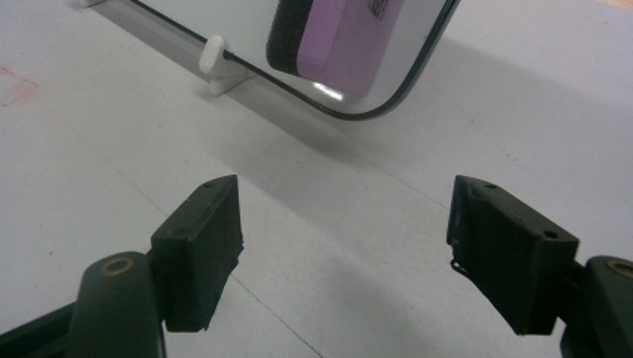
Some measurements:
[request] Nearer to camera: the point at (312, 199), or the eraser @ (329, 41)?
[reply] The eraser @ (329, 41).
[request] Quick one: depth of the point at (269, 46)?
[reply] Around 12.1 cm.
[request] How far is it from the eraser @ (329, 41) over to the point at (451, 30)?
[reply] Around 20.4 cm.
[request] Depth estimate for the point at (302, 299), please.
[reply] Around 13.9 cm.
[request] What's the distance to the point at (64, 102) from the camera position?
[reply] Around 20.5 cm.
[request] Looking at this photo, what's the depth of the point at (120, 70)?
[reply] Around 22.5 cm.
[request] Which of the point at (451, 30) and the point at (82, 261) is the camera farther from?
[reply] The point at (451, 30).
